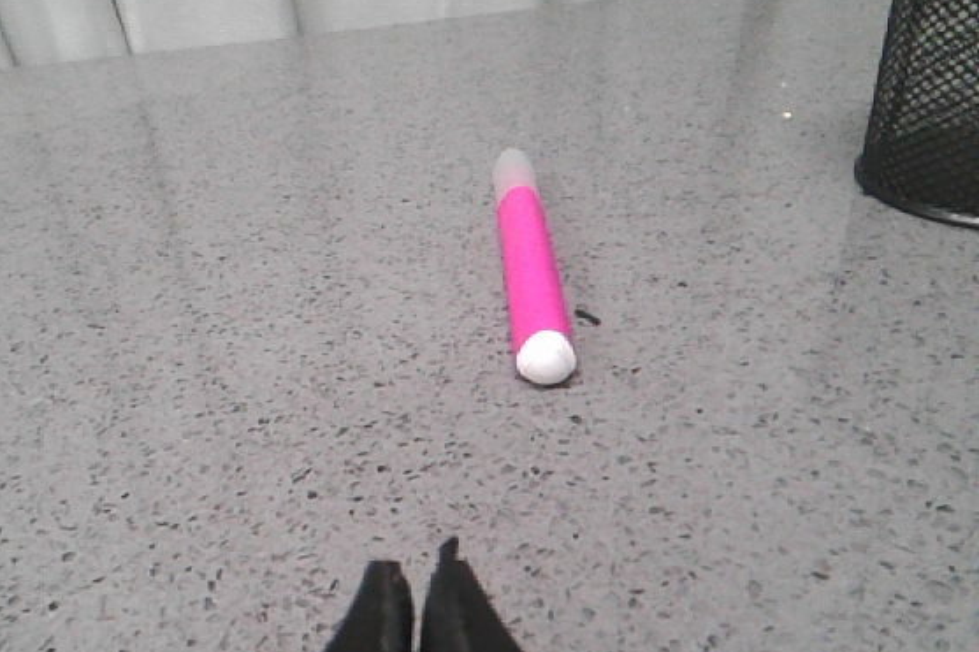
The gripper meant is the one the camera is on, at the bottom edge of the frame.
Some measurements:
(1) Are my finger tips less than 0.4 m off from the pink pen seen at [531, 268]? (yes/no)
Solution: yes
